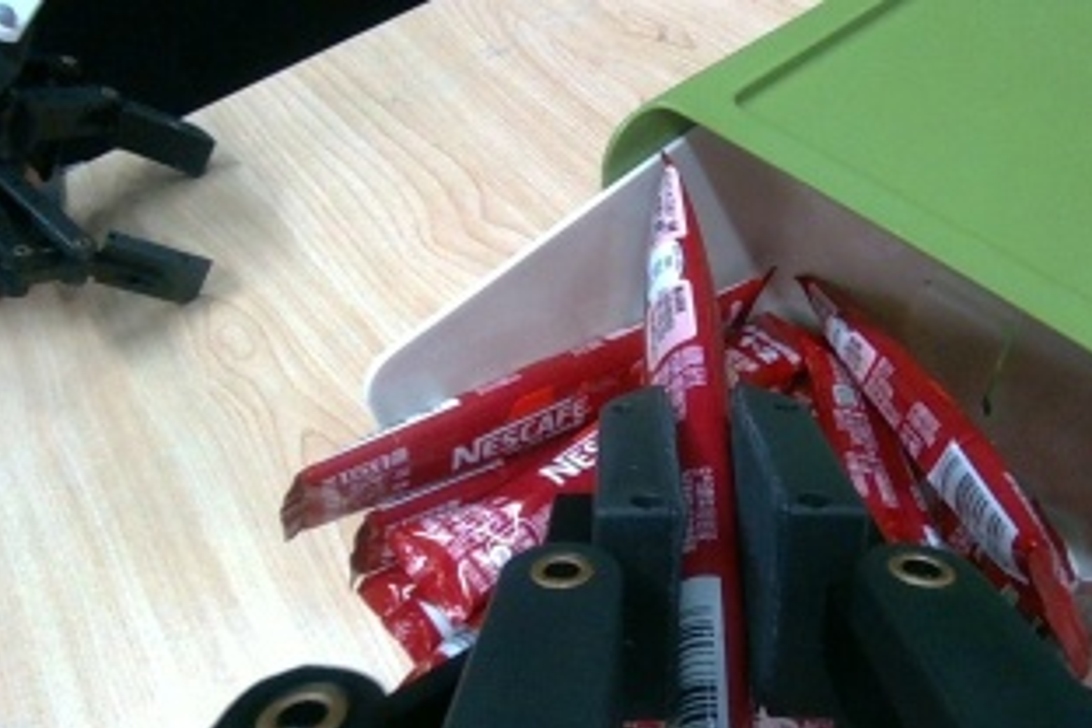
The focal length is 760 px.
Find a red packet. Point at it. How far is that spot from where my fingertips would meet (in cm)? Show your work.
Where the fingertips would meet: pixel (681, 463), depth ~ 11.2 cm
Red packet: pixel (950, 449), depth ~ 14.6 cm
Forward = object depth - fingertip depth = 14.6 - 11.2 = 3.4 cm
Right of the fingertips ~ 5.4 cm
Down from the fingertips ~ -0.1 cm
Distance = sqrt(forward**2 + right**2 + down**2) = sqrt(3.4**2 + 5.4**2 + (-0.1)**2) = 6.4 cm
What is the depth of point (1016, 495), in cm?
12.8
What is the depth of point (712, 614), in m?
0.084
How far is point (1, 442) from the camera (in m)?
0.303
